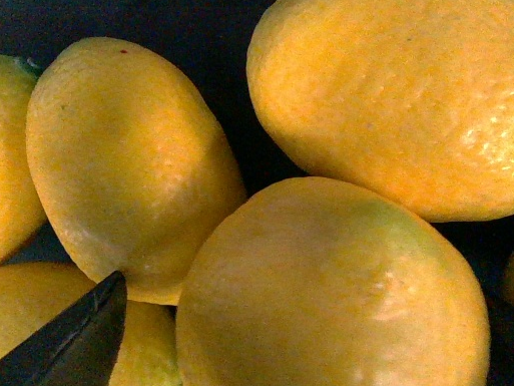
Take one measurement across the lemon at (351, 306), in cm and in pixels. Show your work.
Actual size ≈ 5.8 cm
Edge pixels: (178, 306), (485, 306)
Size in the image = 485 - 178 = 307 px
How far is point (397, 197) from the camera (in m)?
0.080
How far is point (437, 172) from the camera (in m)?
0.074
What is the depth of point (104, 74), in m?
0.099
